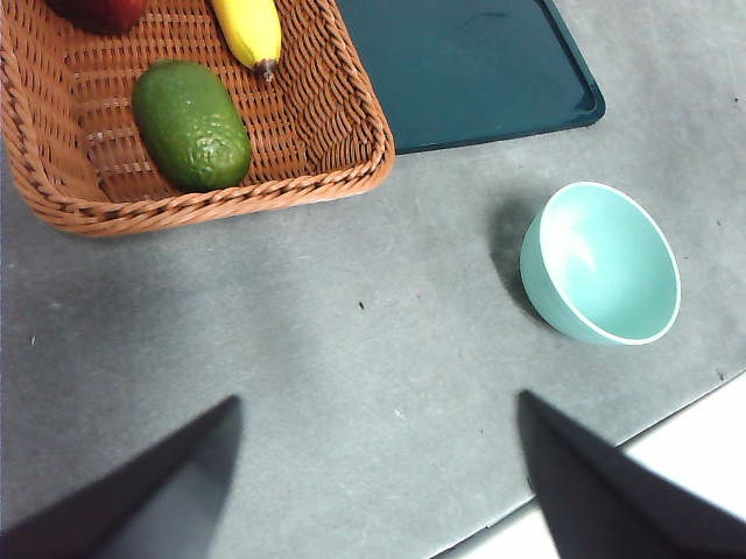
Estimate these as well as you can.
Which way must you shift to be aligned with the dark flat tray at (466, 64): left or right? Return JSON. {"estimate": "right"}
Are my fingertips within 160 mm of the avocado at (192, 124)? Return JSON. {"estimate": false}
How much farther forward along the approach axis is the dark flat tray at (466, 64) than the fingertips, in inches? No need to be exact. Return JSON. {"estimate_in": 15}
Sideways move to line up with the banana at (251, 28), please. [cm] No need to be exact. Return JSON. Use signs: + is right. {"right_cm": -8}
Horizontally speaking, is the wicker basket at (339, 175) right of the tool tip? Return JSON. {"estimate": false}
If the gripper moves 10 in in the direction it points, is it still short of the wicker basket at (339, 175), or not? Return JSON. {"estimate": false}
